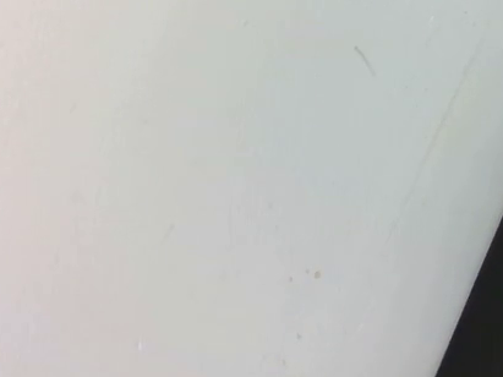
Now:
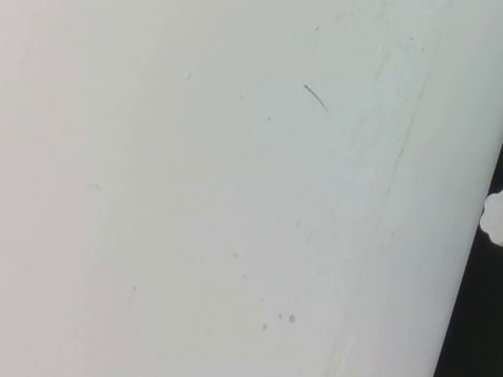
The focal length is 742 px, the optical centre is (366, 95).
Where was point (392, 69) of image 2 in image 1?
[442, 40]
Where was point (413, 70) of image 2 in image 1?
[462, 43]
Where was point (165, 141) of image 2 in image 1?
[216, 84]
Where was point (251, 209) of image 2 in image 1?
[290, 162]
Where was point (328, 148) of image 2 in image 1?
[371, 111]
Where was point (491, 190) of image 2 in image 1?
out of view
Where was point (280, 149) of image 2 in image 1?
[325, 107]
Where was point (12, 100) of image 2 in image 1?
[75, 26]
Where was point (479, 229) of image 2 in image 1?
out of view
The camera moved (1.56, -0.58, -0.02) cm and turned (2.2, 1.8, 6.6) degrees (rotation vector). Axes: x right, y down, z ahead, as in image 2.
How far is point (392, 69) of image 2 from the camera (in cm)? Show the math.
Match in image 1: (442, 40)
Lens distortion: small
Corrected for the turn = (442, 40) rotated by (-2.2, -1.8, -6.6) degrees = (413, 62)
Disparity in x = 413 - 392 = 21 px
Pixels from centre = 413 - 366 = 47 px
Depth = (focal length * move right - pixels from centre * move ahead) / disparity = (742 * 1.56 - 47 * (-0.02)) / 21 = (1157.52 - (-0.94)) / 21 = 1158.46 / 21 = 55.2 cm
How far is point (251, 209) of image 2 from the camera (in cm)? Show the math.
Match in image 1: (290, 162)
Lens distortion: small
Corrected for the turn = (290, 162) rotated by (-2.2, -1.8, -6.6) degrees = (276, 201)
Disparity in x = 276 - 251 = 25 px
Pixels from centre = 276 - 366 = -90 px
Depth = (focal length * move right - pixels from centre * move ahead) / disparity = (742 * 1.56 - (-90) * (-0.02)) / 25 = (1157.52 - 1.8) / 25 = 1155.72 / 25 = 46.2 cm
